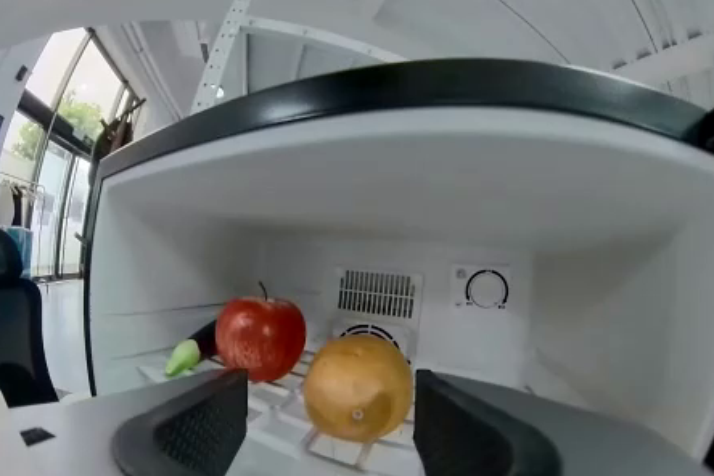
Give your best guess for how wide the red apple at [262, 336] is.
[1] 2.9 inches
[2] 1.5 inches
1
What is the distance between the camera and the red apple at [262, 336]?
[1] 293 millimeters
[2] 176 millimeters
2
